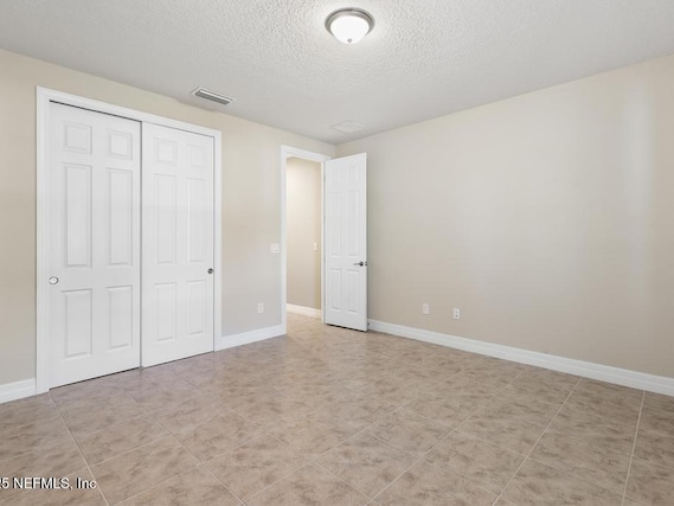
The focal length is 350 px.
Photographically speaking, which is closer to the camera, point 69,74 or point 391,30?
point 391,30

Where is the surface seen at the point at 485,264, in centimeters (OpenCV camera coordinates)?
(166, 13, 386)

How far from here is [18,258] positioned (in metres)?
2.82

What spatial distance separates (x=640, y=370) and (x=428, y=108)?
3219mm

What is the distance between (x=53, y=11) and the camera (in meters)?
2.31

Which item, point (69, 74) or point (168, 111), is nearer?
point (69, 74)

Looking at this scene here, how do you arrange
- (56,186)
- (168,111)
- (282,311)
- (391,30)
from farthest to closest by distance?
(282,311), (168,111), (56,186), (391,30)

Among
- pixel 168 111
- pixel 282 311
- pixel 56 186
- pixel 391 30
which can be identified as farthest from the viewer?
pixel 282 311

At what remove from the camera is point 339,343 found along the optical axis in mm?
4316

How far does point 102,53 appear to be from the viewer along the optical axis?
2814 mm

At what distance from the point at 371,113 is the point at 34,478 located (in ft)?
13.5

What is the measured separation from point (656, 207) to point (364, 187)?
9.96ft

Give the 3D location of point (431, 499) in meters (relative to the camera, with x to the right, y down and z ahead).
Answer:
(0.46, 1.19, 1.68)

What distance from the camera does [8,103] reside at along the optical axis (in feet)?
9.12

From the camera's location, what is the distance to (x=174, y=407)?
2.66 meters

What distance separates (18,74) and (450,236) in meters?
4.30

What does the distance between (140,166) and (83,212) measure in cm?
67

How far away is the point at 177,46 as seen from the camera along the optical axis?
2.70m

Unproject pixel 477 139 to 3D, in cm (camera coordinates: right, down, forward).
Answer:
(159, -128, 389)

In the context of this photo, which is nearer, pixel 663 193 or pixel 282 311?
pixel 663 193

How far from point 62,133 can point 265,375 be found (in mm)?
2776

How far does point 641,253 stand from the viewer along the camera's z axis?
2914mm

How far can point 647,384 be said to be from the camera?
9.44 ft
